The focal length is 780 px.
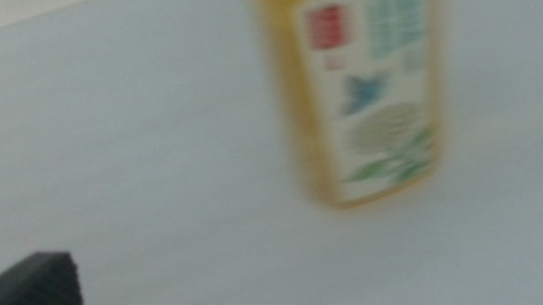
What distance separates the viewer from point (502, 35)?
376 millimetres

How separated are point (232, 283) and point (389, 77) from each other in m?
0.12

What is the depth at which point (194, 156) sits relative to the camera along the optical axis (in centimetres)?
37.7

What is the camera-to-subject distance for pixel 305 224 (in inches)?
13.47

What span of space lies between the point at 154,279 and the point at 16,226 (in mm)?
78

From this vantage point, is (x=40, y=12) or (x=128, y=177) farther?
(x=40, y=12)

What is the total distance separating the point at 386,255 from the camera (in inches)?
12.78

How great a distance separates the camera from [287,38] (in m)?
0.24

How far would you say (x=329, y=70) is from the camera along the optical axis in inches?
9.97

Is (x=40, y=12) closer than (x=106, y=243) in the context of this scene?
No

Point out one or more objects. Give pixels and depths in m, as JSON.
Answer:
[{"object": "juice bottle", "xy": [338, 18], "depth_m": 0.233}]

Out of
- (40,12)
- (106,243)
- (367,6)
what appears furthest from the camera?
(40,12)

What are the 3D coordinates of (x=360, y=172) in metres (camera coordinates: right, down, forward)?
(0.034, 0.008, 0.301)

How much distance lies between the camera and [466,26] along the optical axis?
38.5 cm

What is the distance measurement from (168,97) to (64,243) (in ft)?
0.29

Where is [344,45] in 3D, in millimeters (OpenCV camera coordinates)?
(23, -33, 244)

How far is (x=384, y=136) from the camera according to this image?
0.924ft

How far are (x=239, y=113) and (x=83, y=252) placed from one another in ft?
0.31
